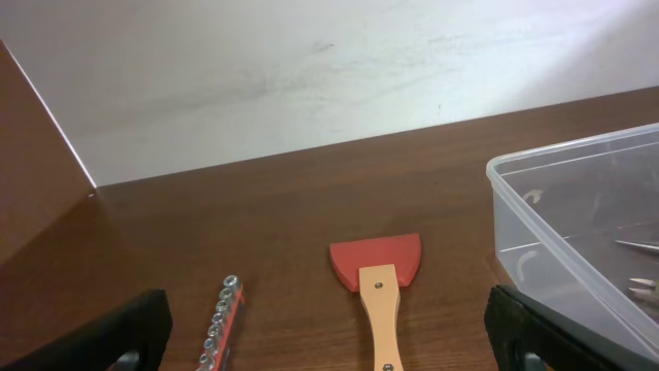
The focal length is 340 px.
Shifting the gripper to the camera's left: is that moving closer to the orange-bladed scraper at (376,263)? No.
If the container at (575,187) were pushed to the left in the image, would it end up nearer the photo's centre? Yes.
